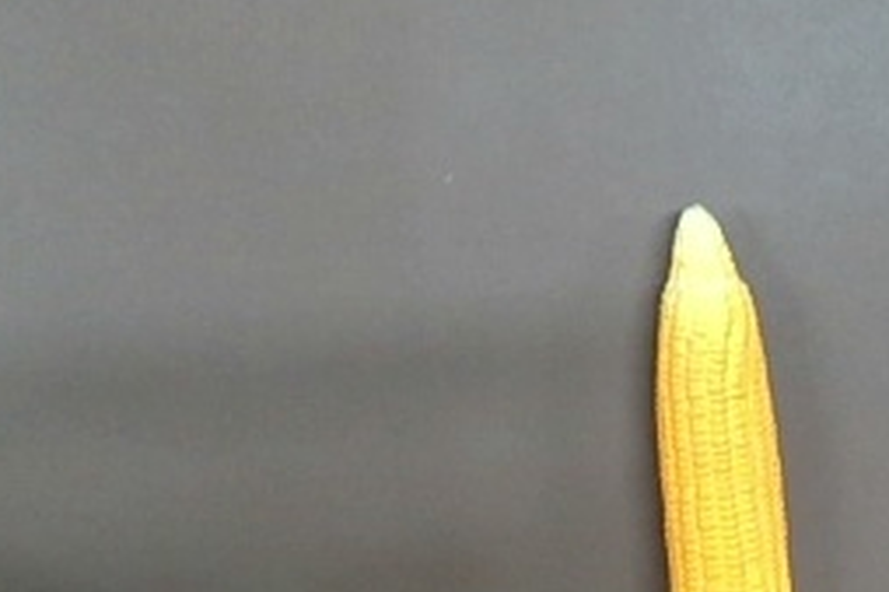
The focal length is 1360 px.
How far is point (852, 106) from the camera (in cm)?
54.3
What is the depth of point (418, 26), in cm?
53.9
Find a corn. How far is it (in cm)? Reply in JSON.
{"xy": [729, 569], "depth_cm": 53.6}
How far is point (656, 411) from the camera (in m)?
0.566
